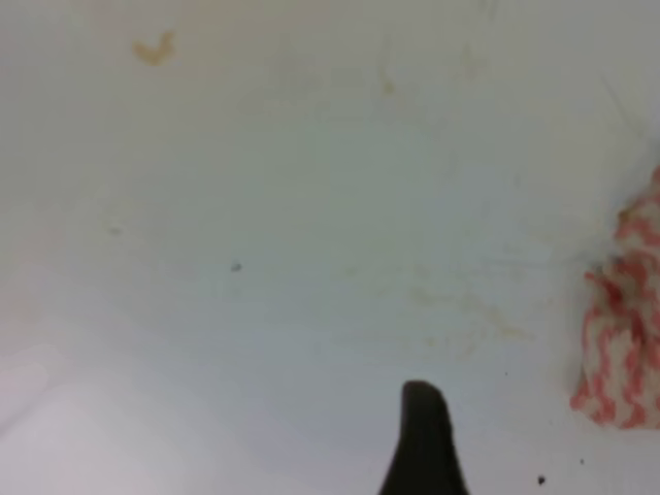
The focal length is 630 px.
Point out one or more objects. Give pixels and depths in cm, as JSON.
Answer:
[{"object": "rag", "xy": [624, 341], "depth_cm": 28.1}]

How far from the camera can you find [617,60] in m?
0.28

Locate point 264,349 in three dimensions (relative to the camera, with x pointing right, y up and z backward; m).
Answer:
(-0.029, -0.045, -0.336)

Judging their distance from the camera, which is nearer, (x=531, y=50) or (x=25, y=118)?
(x=531, y=50)

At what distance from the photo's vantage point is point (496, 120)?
0.30 meters

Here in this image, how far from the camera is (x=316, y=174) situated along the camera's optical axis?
0.33 meters

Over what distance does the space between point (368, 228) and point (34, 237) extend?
0.20 meters

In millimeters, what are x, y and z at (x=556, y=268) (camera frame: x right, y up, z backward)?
(112, -1, -298)

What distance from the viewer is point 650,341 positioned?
27.8cm

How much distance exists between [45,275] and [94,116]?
9.7cm

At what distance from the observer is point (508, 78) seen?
29.8 cm

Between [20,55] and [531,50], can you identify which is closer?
[531,50]

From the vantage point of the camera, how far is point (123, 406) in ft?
1.18

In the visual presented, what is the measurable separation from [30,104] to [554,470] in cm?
34.4

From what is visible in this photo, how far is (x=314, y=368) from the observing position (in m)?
0.33

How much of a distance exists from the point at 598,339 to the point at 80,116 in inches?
11.66

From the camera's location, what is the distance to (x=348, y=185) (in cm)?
32.1

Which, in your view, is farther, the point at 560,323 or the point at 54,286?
the point at 54,286
